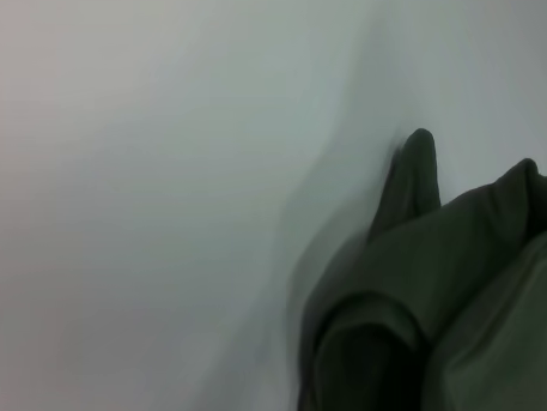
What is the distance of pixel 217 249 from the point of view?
0.17 meters

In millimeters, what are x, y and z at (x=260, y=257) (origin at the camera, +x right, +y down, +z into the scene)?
(-3, 13, 187)

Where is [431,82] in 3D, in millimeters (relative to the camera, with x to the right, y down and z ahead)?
(70, -55, 325)

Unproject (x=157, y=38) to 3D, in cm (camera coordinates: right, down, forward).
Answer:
(-2.5, -3.6, 15.9)

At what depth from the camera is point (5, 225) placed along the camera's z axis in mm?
120

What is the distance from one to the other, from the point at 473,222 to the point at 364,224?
0.04m

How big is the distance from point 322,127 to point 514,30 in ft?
1.01

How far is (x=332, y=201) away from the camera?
227mm

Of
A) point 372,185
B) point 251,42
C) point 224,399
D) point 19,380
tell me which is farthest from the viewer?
point 372,185

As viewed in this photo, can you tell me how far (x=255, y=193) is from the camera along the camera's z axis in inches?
7.40

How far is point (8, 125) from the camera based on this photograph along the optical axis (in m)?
0.12

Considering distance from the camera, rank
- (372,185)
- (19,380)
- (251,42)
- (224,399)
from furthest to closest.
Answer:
(372,185), (251,42), (224,399), (19,380)

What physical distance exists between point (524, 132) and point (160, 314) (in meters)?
0.39

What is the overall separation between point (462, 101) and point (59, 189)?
0.901 ft

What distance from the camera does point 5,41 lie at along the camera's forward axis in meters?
0.12

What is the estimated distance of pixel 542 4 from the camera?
0.59 metres

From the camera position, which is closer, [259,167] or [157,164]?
[157,164]

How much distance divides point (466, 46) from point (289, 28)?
7.70 inches

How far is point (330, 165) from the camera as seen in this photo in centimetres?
22.9

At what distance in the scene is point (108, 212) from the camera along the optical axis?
0.462 feet

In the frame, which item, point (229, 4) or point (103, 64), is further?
point (229, 4)

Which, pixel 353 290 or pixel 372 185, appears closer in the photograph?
pixel 353 290

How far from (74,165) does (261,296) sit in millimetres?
68
